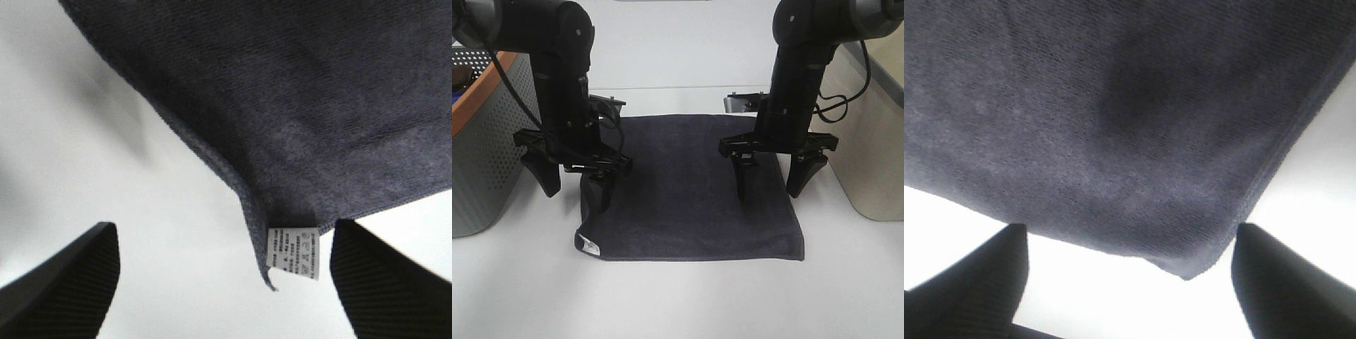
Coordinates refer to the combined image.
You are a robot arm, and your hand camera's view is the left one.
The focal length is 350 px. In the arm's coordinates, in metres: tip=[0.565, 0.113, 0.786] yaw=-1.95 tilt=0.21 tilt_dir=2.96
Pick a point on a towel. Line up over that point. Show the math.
Towel: at (317, 106)
Going straight down, the gripper lands at: (220, 176)
Error right in the image ≈ 0.044 m
Error up in the image ≈ 0.028 m
Image right, in the arm's axes = (cos(yaw), sin(yaw)) = (cos(-1.95), sin(-1.95)) = (-0.370, -0.929)
Image up, in the arm's axes = (-sin(yaw), cos(yaw)) = (0.929, -0.370)
Move = error right · image right + error up · image up = 0.044 · (-0.370, -0.929) + 0.028 · (0.929, -0.370) = (0.010, -0.051) m
New position = tip + move = (0.565, 0.113) + (0.010, -0.051) = (0.575, 0.062) m
Distance to move = √(0.010² + (-0.051)²) = 0.052 m
Lined up to begin with (within 0.02 m)? 0.052 ≥ 0.02, so no
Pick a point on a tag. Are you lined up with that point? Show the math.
Tag: at (293, 253)
Going straight down, the gripper lands at: (220, 176)
Error right in the image ≈ 0.037 m
Error up in the image ≈ -0.042 m
Image right, in the arm's axes = (cos(yaw), sin(yaw)) = (cos(-1.95), sin(-1.95)) = (-0.370, -0.929)
Image up, in the arm's axes = (-sin(yaw), cos(yaw)) = (0.929, -0.370)
Move = error right · image right + error up · image up = 0.037 · (-0.370, -0.929) + (-0.042) · (0.929, -0.370) = (-0.053, -0.019) m
New position = tip + move = (0.565, 0.113) + (-0.053, -0.019) = (0.512, 0.094) m
Distance to move = √((-0.053)² + (-0.019)²) = 0.056 m
Lined up (within 0.02 m)? 0.056 ≥ 0.02, so no
